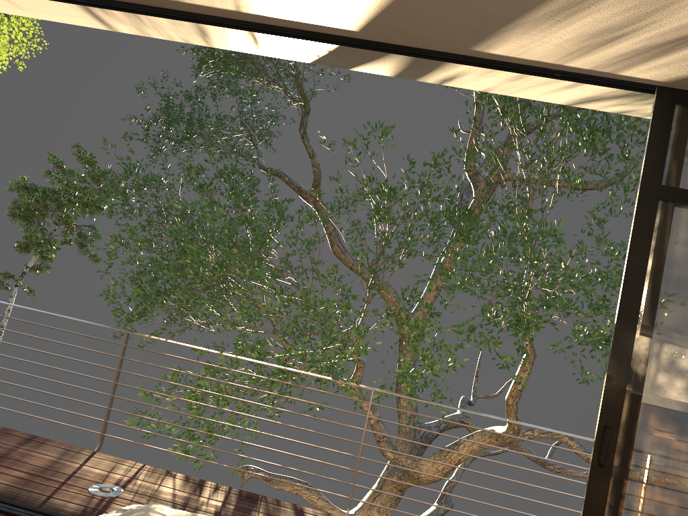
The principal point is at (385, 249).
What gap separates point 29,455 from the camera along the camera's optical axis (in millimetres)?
3446

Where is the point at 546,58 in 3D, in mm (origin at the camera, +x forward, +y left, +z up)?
(2512, -682, 808)

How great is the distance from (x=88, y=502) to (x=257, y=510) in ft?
2.88

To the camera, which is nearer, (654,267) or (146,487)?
(654,267)

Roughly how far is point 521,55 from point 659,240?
38.8 inches

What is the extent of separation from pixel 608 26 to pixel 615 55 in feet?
1.04

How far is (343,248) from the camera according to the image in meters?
11.5

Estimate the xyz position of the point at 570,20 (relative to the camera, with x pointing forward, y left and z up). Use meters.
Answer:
(2.03, -0.63, 0.78)

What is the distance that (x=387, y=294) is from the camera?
11.7 metres

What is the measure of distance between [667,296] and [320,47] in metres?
2.07

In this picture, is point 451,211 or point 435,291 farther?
point 435,291

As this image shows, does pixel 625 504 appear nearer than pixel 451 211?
Yes

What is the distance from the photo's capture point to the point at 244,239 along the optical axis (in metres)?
7.74

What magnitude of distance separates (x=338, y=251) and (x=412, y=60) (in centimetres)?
858

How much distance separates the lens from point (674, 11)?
1791 millimetres

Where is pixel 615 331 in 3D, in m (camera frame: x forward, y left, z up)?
(2.51, -0.97, -0.35)

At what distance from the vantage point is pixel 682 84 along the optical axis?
98.8 inches

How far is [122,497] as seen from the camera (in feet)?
10.3

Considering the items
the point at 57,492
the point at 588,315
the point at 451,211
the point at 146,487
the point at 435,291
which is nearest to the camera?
the point at 57,492

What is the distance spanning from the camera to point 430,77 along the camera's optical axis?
3.36 metres

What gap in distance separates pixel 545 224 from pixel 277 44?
12.7ft

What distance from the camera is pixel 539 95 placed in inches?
129

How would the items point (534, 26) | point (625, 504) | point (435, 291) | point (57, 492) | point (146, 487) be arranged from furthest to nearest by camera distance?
point (435, 291) > point (146, 487) > point (57, 492) > point (625, 504) > point (534, 26)
